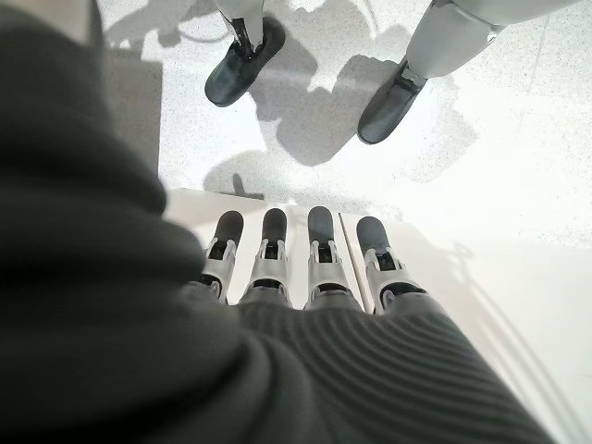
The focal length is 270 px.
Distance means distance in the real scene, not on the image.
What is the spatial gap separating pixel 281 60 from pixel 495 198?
1.447 feet

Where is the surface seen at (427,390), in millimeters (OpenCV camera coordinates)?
(29, 32, 52)

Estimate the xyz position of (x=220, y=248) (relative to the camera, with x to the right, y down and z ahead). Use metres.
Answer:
(-0.021, 0.010, 0.113)

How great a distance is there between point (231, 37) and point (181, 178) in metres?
0.268

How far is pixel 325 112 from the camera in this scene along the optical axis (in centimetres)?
48.1

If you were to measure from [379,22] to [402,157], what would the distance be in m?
0.220

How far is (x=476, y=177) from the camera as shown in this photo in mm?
475

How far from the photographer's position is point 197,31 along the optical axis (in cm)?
48.5

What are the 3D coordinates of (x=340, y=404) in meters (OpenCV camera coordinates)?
(0.012, 0.033, 0.050)

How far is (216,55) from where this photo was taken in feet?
1.591

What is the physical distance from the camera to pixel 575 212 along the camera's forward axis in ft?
1.501

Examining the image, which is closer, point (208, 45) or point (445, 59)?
point (445, 59)

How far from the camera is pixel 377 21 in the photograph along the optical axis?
17.44 inches

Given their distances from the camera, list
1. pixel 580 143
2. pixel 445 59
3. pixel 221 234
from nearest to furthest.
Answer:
pixel 221 234
pixel 445 59
pixel 580 143

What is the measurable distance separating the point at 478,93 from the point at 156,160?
23.10 inches

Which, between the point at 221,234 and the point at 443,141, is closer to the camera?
the point at 221,234

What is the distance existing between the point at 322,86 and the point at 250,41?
0.141m

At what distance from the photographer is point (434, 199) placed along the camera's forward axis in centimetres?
49.2

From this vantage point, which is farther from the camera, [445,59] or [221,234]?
[445,59]

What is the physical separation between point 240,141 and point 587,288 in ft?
1.649

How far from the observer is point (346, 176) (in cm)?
50.8

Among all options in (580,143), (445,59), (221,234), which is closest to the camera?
(221,234)

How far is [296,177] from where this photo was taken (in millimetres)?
519
